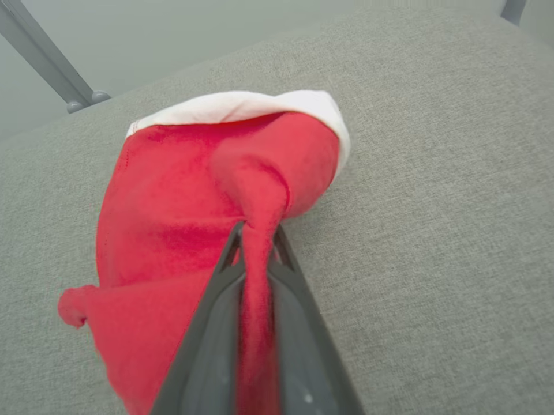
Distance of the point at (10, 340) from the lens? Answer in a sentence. The point at (10, 340) appears at a camera distance of 17.6 cm.
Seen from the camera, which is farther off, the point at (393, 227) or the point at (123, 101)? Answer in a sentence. Comparing the point at (123, 101) and the point at (393, 227), the more distant object is the point at (123, 101).
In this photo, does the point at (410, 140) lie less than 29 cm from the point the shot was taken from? Yes.
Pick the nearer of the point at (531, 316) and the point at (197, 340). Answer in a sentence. In this photo, of the point at (531, 316) and the point at (197, 340), the one closer to the camera is the point at (197, 340).
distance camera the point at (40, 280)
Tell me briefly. The point at (40, 280) sits 19.5 cm from the camera.
